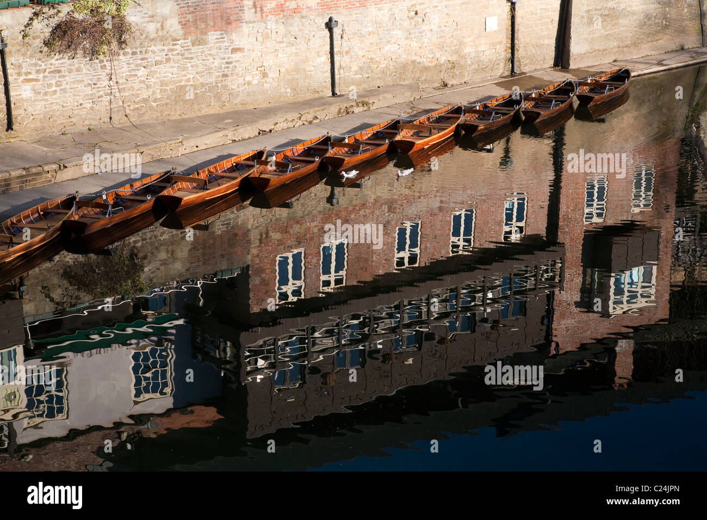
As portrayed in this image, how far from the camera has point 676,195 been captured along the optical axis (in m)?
28.3

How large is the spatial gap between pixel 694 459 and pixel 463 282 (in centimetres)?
771

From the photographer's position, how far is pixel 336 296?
73.5 ft

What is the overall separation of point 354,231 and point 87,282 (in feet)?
23.0

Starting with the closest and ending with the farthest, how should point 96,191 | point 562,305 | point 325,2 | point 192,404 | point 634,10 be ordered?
point 192,404, point 562,305, point 96,191, point 325,2, point 634,10

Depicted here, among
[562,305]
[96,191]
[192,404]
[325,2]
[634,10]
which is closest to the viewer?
[192,404]

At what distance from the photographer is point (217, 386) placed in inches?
755

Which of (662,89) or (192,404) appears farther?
(662,89)

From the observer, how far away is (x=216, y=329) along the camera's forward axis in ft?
68.6

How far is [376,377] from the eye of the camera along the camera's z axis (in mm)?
19438

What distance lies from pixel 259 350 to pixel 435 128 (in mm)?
14348

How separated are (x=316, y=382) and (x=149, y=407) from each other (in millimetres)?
3227

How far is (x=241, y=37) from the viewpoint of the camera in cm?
3331

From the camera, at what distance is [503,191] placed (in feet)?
93.7

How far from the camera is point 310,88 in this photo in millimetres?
35531

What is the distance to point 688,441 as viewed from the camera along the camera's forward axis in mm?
17375

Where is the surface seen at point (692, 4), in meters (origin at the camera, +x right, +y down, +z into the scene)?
(16.10, -12.17, 46.44)

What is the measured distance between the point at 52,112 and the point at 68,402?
14.0m

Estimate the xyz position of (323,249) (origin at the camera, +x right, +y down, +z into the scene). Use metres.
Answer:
(-0.75, -0.25, 24.62)

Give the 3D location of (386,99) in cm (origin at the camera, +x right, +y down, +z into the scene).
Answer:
(123, -589, 3591)

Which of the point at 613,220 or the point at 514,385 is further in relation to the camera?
the point at 613,220

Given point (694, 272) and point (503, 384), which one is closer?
point (503, 384)

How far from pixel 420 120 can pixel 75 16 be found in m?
11.5
